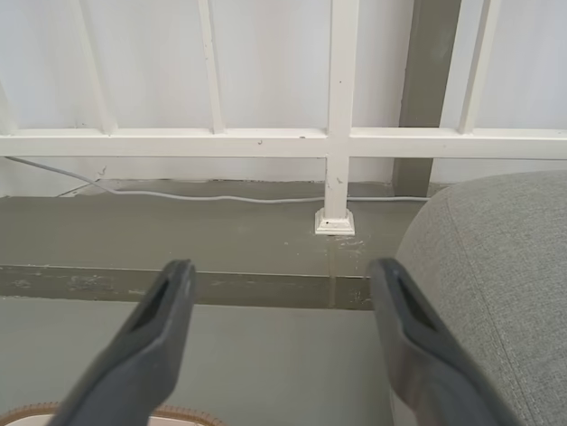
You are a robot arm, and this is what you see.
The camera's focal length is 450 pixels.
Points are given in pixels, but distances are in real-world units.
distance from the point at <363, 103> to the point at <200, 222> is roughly 43.4 cm
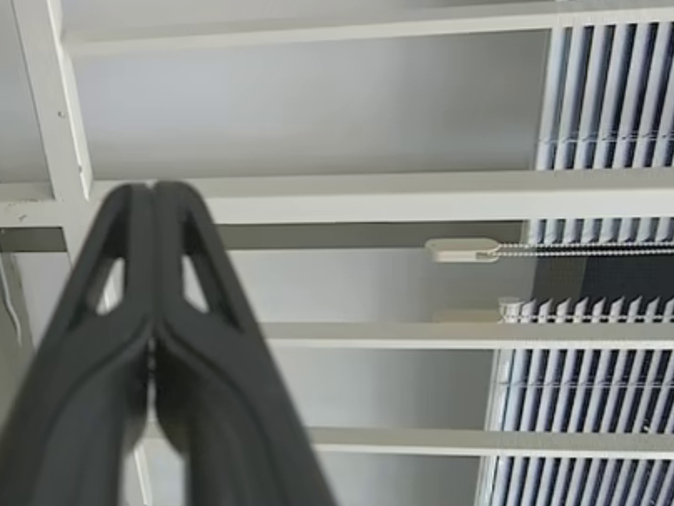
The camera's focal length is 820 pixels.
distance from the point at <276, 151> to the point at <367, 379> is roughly 36.7 cm
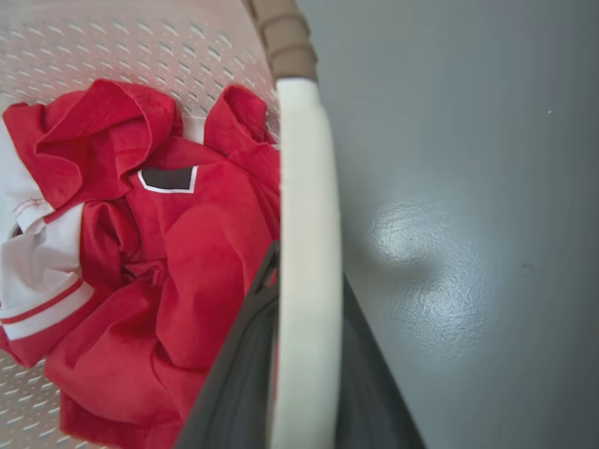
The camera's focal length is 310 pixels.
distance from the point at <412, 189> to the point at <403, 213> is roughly 1.7 cm
